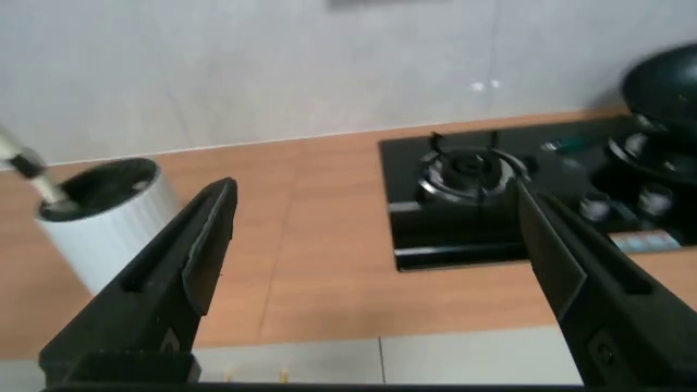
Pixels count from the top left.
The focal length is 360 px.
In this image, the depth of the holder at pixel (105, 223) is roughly 40.0cm.
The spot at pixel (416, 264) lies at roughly 50.5cm from the camera.
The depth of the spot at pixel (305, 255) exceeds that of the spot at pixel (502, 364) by 15.7cm.
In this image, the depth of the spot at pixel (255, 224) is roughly 61.2cm.
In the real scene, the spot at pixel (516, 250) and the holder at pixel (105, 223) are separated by 52.5cm, point to point.
